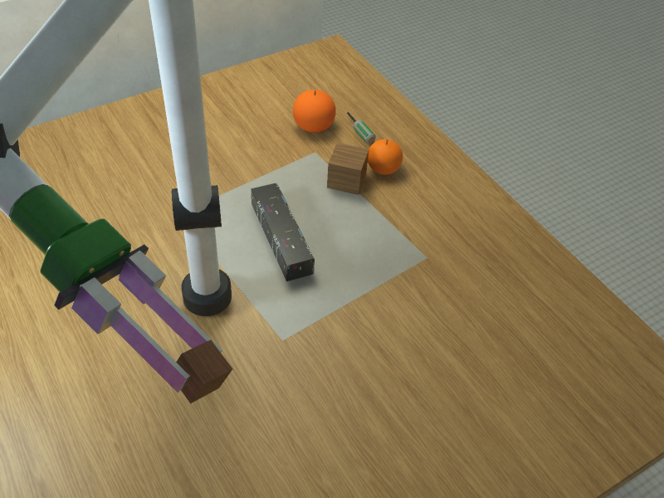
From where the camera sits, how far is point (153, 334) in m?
1.09

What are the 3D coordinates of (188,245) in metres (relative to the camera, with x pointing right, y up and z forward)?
(-0.193, 0.005, 1.024)

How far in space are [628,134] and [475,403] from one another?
5.594 ft

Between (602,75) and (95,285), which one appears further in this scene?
(602,75)

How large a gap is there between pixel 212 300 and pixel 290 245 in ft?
0.50

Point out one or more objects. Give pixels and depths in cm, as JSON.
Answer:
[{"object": "screwdriver", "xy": [363, 130], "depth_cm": 138.3}, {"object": "cube", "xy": [203, 370], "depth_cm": 60.4}, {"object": "box", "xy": [282, 231], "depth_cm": 118.3}, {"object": "block", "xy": [347, 168], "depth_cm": 126.4}]

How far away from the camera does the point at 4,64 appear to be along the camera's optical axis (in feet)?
4.47

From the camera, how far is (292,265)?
1.14 m

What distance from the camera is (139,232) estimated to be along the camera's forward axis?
1.22 metres

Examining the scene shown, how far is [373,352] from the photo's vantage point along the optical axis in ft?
3.57

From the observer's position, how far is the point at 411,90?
255.3 centimetres

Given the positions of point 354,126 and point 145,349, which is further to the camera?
point 354,126

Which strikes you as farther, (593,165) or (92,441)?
(593,165)

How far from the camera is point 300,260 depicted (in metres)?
1.15

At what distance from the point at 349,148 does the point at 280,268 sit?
25.5cm

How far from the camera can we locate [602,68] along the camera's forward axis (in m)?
2.69

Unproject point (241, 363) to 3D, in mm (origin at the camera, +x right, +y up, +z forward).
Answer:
(-127, -160, 1064)

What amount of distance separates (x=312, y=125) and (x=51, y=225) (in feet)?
2.60
